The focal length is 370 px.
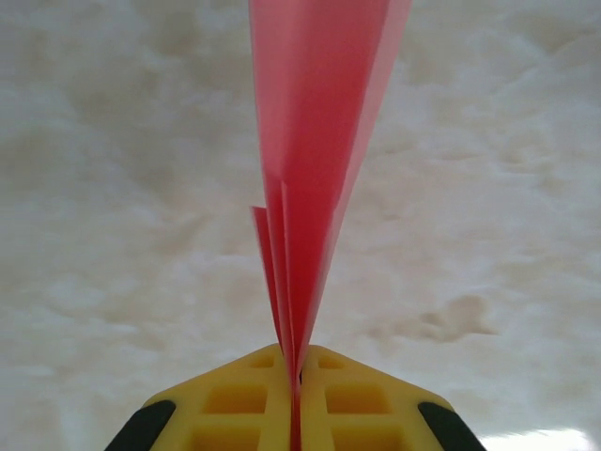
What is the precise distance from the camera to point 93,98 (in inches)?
10.71

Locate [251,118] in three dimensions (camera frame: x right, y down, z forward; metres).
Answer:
(-0.030, -0.077, 0.258)

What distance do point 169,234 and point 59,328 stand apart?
0.104 m

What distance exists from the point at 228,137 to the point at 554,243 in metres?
0.225

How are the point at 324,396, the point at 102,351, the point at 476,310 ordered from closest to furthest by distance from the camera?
the point at 324,396 → the point at 476,310 → the point at 102,351

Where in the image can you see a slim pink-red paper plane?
(315, 141)

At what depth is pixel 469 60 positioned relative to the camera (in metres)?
0.247

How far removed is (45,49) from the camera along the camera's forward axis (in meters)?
0.279

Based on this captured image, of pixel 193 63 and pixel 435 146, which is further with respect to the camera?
pixel 193 63

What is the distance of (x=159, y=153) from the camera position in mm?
263

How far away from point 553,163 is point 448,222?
0.078 m

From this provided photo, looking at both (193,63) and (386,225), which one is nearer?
(386,225)

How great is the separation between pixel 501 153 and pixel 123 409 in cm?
30.7

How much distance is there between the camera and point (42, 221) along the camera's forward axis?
268 mm

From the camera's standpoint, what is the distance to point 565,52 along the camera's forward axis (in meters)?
0.241

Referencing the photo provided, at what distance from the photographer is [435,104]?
0.247 metres

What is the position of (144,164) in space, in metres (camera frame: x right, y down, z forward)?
(-0.108, -0.046, 0.264)

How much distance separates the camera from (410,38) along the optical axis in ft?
0.826
